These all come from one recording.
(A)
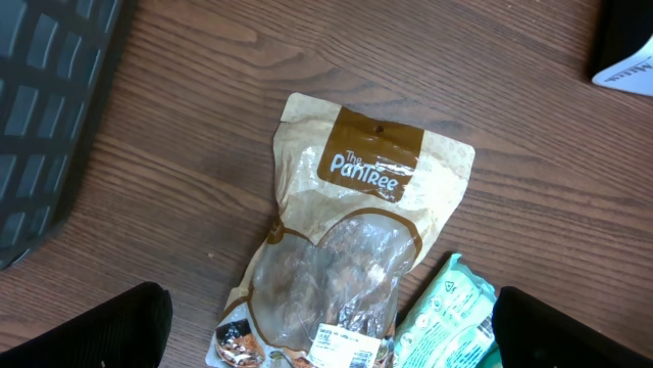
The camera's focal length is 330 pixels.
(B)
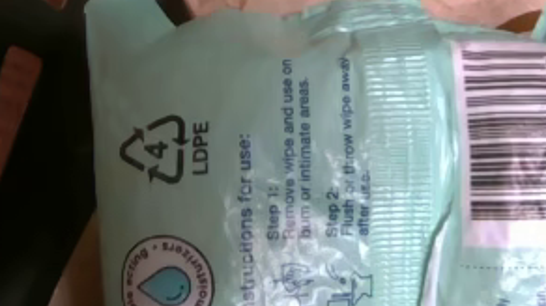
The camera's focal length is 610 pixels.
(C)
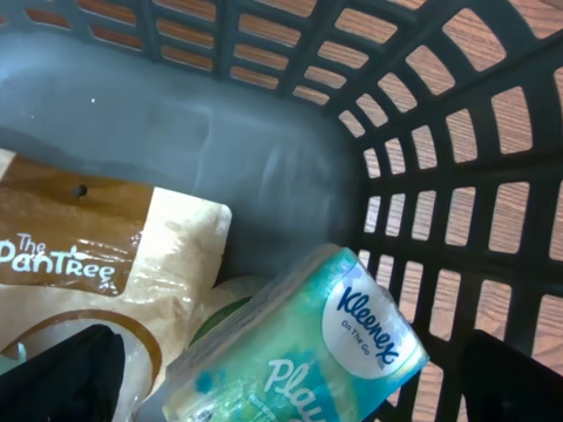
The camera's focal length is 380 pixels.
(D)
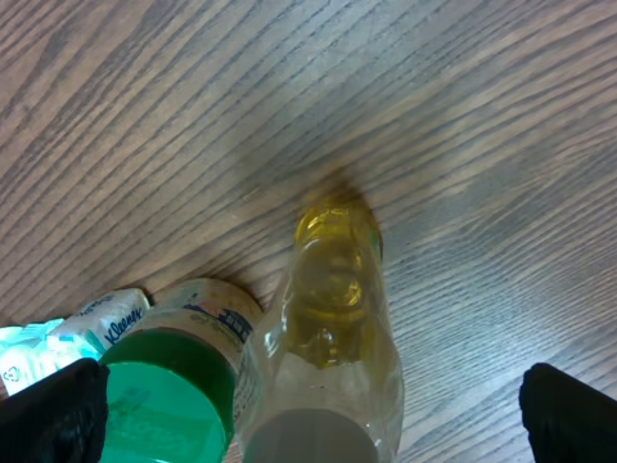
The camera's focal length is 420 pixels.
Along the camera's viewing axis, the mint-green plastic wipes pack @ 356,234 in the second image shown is 2.9 in out.
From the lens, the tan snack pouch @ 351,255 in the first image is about 9.7 in away.
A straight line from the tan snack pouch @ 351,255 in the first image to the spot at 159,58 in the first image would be 8.5 in long.
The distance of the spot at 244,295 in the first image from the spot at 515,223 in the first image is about 9.5 in.
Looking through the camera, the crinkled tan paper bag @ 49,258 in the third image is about 7.2 in away.
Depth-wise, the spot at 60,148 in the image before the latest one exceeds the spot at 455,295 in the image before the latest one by 2.5 in.
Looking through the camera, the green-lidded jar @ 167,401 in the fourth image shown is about 6.5 in away.
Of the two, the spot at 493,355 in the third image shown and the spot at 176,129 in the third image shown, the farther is the spot at 176,129 in the third image shown.
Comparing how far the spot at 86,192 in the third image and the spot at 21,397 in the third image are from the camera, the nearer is the spot at 21,397 in the third image.
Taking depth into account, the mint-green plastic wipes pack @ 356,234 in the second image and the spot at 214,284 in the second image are 0.7 in apart.
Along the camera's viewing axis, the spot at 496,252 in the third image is 4.8 in out.
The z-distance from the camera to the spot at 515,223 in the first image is 11.6 in.
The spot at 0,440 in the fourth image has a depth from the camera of 2.6 in.
